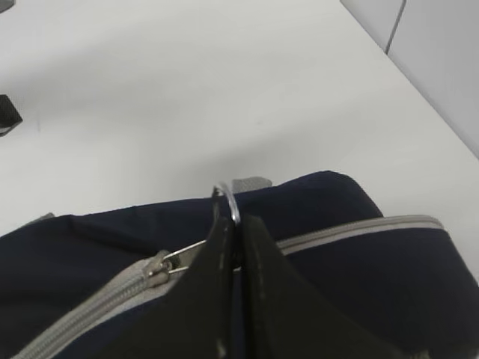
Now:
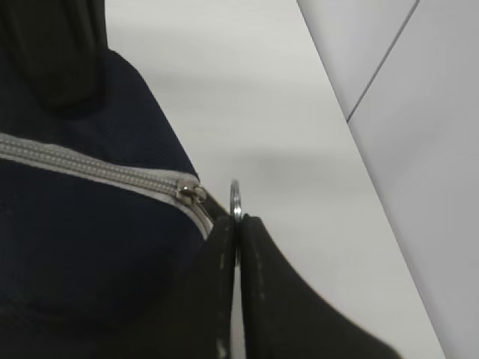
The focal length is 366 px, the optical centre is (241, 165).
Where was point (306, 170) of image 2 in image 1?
[366, 124]
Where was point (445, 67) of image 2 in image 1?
out of view
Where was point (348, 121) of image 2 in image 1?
[387, 52]
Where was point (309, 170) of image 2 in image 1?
[369, 123]
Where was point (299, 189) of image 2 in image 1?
[367, 146]
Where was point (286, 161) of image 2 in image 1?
[344, 122]
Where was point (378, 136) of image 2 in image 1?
[425, 66]
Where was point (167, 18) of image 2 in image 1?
[172, 18]
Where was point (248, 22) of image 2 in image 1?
out of view
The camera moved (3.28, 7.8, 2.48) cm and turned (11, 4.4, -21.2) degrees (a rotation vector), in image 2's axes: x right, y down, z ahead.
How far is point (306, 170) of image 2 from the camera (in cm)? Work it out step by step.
Same point in image 1: (366, 124)
Lens distortion: small
Corrected for the turn = (366, 124) rotated by (-11, -4.4, 21.2) degrees = (330, 235)
Shift in y = 235 − 170 = 65 px
Pixels from centre = 235 − 165 = 70 px
Depth = (focal length × move down − pixels from centre × move ahead) / shift = (366 × 7.8 − 70 × 2.48) / 65 = (2854.8 − 173.6) / 65 = 2681.2 / 65 = 41.2 cm
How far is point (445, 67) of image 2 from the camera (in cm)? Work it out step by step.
Same point in image 1: out of view, so can't triangulate
Depth by eye ≈ 31.6 cm
